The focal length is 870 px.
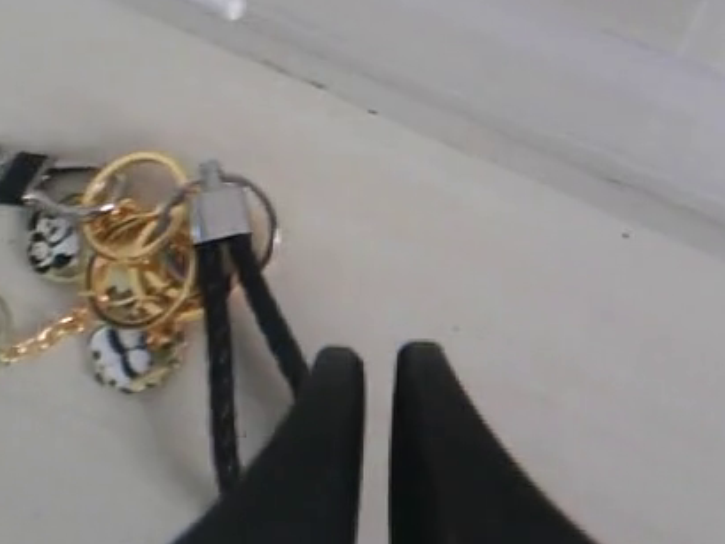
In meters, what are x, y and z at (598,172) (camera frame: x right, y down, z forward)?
(0.060, -0.025, 0.219)

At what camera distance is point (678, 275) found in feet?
0.69

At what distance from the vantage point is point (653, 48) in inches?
8.83

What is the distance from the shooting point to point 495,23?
23.1 cm

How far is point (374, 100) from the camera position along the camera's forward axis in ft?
0.76

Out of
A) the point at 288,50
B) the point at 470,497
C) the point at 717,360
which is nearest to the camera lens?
the point at 470,497

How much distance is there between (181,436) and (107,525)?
1.02 inches

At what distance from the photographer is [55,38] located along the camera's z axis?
247 mm

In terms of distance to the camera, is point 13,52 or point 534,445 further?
point 13,52

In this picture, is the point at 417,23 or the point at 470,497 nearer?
the point at 470,497

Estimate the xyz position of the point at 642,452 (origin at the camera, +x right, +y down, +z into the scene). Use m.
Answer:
(0.064, 0.041, 0.205)

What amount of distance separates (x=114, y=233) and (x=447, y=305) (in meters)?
0.09

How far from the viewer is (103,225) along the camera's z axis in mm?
228

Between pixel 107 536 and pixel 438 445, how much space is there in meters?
0.15

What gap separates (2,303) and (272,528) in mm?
178

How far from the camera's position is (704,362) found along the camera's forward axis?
0.21m

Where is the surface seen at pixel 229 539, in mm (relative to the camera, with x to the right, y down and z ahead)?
(-11, 22, 75)

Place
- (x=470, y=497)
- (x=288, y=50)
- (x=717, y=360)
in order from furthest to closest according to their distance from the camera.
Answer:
1. (x=288, y=50)
2. (x=717, y=360)
3. (x=470, y=497)

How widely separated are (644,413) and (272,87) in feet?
0.41

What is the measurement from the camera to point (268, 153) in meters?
0.23

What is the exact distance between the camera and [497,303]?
21.6 centimetres

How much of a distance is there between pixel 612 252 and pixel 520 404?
0.143 feet

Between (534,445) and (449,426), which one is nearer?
(449,426)
